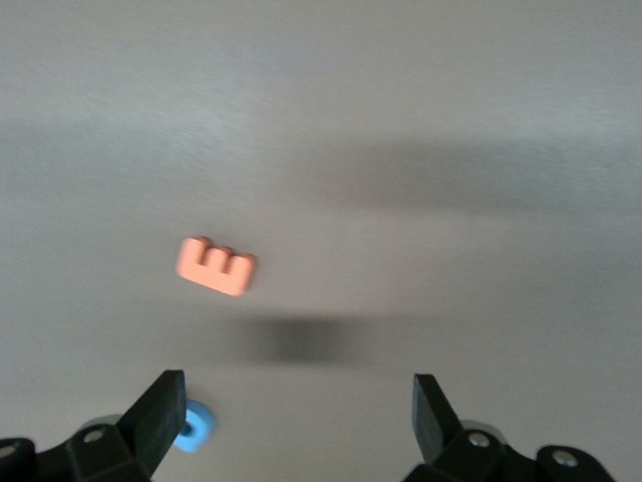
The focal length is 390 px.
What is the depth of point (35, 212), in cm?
19.0
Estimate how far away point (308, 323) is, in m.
0.197
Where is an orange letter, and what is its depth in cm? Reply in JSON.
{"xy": [216, 265], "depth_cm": 18.4}
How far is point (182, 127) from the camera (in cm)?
17.8
